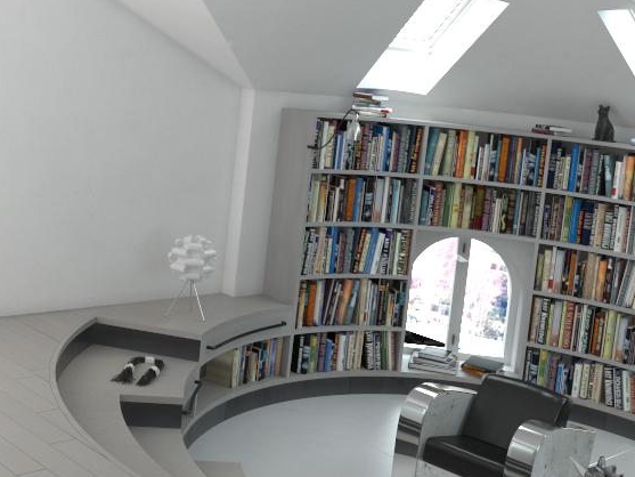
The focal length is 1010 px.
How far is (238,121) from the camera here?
23.3ft

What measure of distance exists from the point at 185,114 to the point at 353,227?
1.58 meters

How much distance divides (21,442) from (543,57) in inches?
175

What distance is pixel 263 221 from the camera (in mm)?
7298

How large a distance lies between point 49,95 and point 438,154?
2.94 meters

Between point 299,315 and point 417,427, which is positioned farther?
point 299,315

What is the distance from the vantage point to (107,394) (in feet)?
18.1

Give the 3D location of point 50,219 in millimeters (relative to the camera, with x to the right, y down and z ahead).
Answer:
(-1640, -115, 6191)

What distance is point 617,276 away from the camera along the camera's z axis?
739 cm

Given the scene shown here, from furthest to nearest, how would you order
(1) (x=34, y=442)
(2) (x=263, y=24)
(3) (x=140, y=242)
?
(3) (x=140, y=242) → (2) (x=263, y=24) → (1) (x=34, y=442)

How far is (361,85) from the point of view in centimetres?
741

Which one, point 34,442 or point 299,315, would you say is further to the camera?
point 299,315

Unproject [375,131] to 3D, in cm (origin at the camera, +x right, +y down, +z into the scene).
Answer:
(43, -79, 747)

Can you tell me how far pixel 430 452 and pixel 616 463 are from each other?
1854 millimetres

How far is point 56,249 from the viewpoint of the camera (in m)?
6.26

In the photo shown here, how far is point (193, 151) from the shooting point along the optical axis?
22.5ft

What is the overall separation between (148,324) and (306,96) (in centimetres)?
210

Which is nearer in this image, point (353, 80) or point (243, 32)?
point (243, 32)

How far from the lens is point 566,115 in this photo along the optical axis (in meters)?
7.64

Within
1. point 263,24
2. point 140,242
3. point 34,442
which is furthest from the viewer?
point 140,242

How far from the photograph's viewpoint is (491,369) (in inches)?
307

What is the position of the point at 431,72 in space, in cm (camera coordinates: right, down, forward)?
(86, -124, 752)

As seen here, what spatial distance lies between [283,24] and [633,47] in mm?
2448
